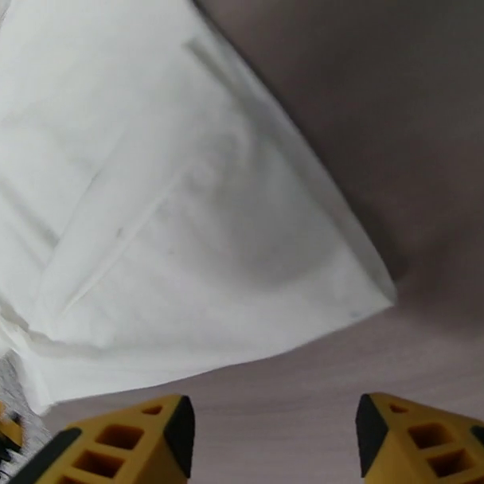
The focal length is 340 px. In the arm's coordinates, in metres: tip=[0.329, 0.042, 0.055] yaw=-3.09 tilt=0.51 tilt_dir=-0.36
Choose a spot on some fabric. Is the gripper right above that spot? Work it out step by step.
Fabric: at (148, 236)
Spot straight below the gripper: (338, 341)
Error right in the picture ~ -0.097 m
Error up in the picture ~ 0.033 m
Picture right, in the arm's axes = (cos(yaw), sin(yaw)) = (cos(-3.09), sin(-3.09)) = (-0.999, -0.052)
Picture up, in the arm's axes = (-sin(yaw), cos(yaw)) = (0.052, -0.999)
Move = error right * picture right + error up * picture up = -0.097 * (-0.999, -0.052) + 0.033 * (0.052, -0.999) = (0.099, -0.028) m
Target = tip + move = (0.329, 0.042) + (0.099, -0.028) = (0.428, 0.014) m
Distance to move = sqrt(0.099**2 + (-0.028)**2) = 0.103 m
Lined up (within 0.02 m)? 0.103 >= 0.02, so no
